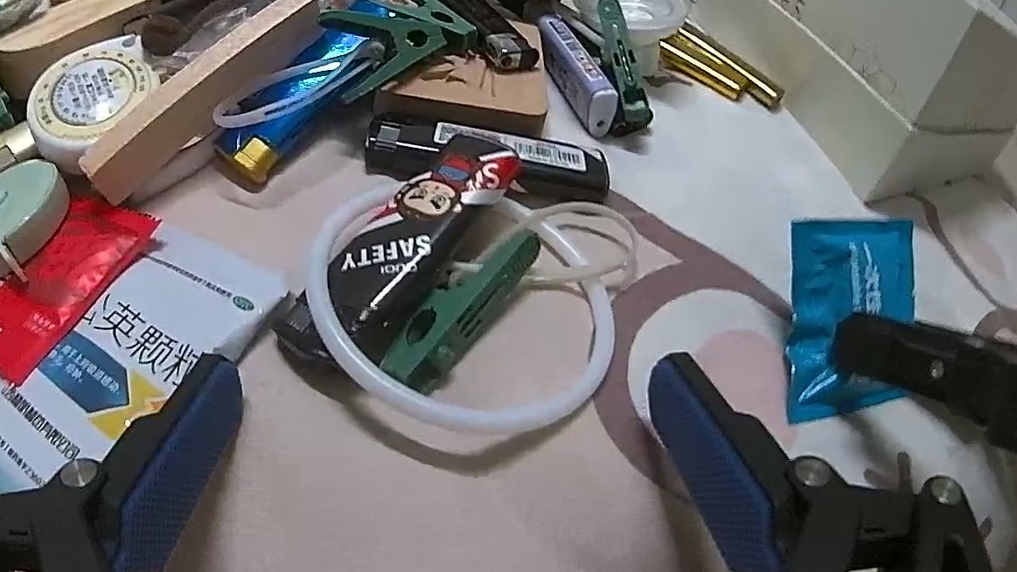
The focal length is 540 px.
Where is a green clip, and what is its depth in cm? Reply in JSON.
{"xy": [443, 328], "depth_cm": 12.4}
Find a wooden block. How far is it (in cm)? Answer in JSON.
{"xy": [128, 158], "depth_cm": 14.3}
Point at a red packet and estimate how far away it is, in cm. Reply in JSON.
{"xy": [10, 320], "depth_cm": 10.9}
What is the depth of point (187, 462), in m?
0.082
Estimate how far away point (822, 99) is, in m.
0.223
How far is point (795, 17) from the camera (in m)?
0.232
